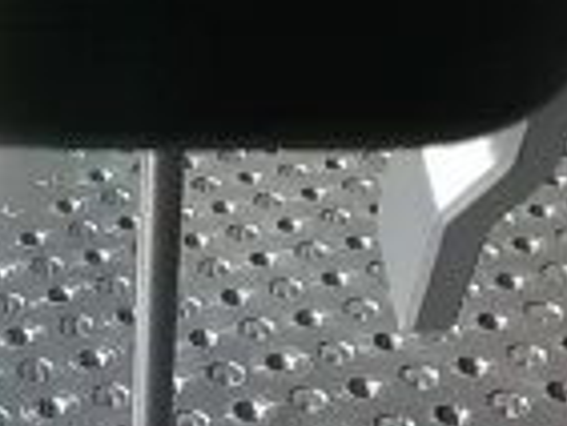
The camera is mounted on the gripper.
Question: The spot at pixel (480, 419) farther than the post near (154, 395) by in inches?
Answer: ~1.7 inches

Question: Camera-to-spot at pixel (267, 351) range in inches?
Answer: ~11.7 inches

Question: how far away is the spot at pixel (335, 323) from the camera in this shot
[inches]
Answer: ~12.2 inches

